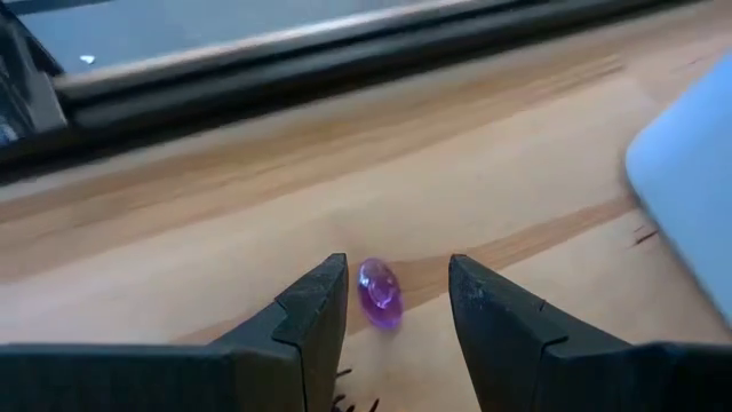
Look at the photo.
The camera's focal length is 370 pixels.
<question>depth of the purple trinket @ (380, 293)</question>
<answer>5.1 inches</answer>
